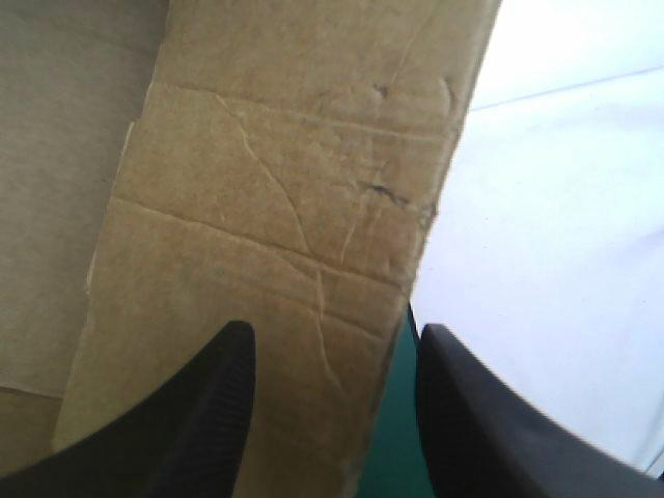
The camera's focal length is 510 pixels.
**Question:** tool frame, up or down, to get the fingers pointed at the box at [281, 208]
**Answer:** up

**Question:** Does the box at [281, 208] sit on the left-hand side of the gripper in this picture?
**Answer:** Yes.

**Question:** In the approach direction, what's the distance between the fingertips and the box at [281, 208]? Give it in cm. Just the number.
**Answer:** 1.9

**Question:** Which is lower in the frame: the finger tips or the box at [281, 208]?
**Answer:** The finger tips.

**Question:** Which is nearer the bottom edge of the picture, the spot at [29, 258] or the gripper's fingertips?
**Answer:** The gripper's fingertips.

